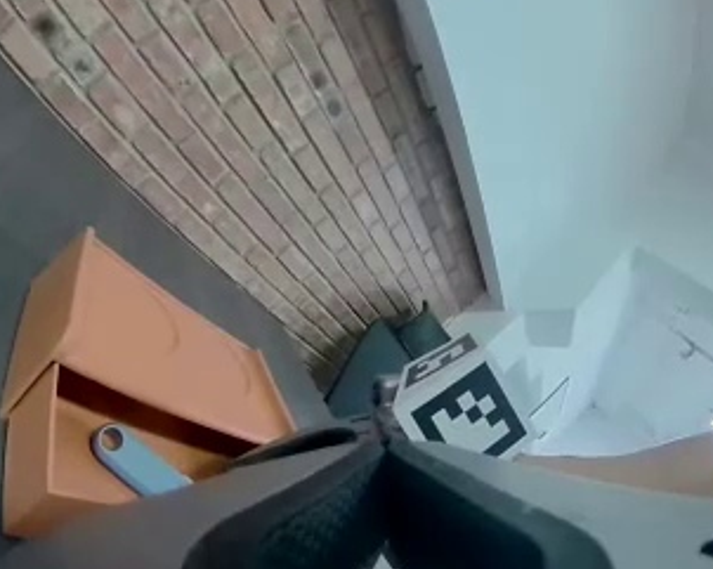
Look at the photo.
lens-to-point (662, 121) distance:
133 cm
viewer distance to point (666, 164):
150 cm
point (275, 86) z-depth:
64 cm
